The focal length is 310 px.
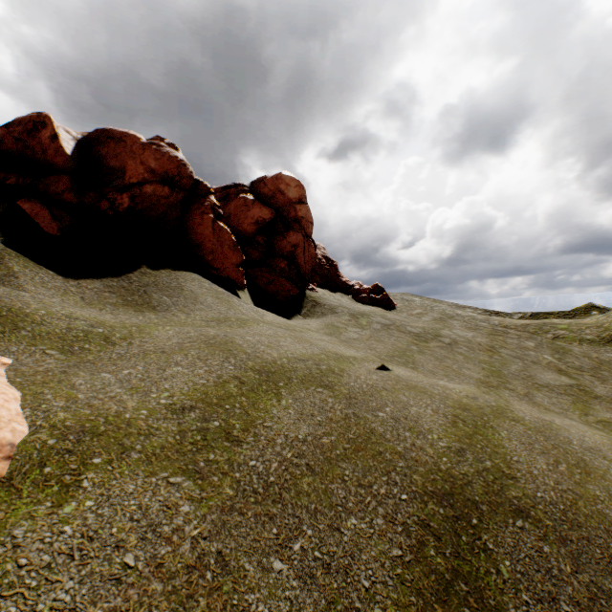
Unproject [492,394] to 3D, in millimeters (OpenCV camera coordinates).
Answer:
(6515, 3083, 10664)

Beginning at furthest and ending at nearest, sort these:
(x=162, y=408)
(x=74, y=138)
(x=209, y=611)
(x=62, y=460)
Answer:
(x=74, y=138) → (x=162, y=408) → (x=62, y=460) → (x=209, y=611)

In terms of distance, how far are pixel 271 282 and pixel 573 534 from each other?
15.3m

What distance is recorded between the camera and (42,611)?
1.96 meters

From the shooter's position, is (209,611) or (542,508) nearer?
(209,611)

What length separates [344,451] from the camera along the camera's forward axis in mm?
4414

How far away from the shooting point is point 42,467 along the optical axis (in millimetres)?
2799

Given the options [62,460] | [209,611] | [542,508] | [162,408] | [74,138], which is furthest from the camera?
[74,138]

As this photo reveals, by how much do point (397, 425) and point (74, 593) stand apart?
4.48 m

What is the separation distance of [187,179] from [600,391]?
1985cm

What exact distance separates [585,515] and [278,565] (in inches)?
189

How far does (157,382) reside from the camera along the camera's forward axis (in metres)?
4.61

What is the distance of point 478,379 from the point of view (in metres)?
12.2

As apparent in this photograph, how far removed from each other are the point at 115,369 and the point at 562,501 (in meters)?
7.17

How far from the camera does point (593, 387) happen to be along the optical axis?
1386cm

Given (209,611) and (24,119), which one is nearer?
(209,611)

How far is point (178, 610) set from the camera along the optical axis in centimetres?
233

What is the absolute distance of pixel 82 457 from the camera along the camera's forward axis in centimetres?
302

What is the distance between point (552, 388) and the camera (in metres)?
13.0

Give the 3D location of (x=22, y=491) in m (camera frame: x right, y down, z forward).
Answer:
(-2.38, 1.56, 2.57)

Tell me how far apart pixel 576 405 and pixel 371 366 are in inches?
387

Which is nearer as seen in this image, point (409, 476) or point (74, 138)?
point (409, 476)

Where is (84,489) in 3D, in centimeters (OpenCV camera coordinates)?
(-200, 166, 277)
